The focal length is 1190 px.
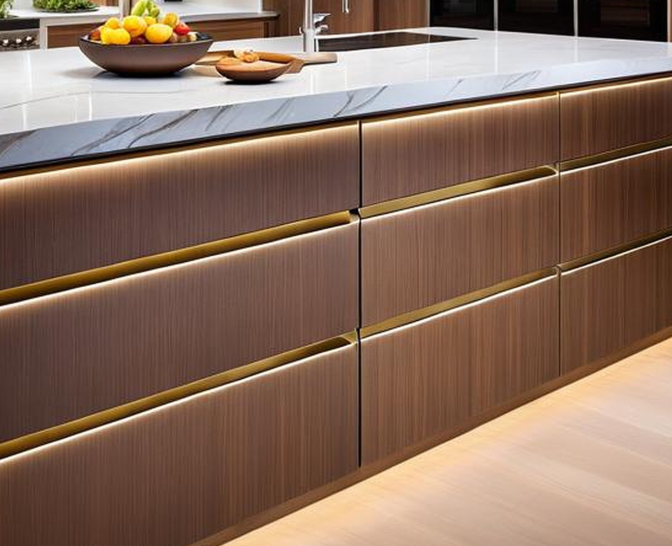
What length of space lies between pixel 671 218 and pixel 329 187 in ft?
5.73

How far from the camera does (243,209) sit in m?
2.51

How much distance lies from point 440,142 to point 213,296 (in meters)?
0.85

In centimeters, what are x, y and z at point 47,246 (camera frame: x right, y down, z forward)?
(-52, -5, 213)

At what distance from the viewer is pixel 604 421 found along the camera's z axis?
3.51m

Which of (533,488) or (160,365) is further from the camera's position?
(533,488)

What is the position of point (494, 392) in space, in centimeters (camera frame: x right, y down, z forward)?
(44, 33, 337)

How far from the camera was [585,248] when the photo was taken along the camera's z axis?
3.65 metres

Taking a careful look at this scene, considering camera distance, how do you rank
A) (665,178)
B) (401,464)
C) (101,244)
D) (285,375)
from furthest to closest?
(665,178)
(401,464)
(285,375)
(101,244)

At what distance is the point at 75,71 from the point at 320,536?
1369 millimetres

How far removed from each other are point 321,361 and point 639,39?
386 cm

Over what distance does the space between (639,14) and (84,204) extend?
4.45 m

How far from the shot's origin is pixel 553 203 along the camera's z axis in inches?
137

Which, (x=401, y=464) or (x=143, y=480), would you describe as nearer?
(x=143, y=480)

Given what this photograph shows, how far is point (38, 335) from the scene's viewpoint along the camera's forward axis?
215 cm

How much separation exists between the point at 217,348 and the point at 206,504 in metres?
0.34

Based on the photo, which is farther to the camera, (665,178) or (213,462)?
(665,178)

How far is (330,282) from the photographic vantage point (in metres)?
2.76

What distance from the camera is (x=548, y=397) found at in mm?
3710

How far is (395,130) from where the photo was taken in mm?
2885

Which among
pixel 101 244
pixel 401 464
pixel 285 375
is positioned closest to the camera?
pixel 101 244

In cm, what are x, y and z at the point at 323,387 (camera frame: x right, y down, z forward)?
(-3, 27, 280)

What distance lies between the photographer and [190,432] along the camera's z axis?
8.16 feet
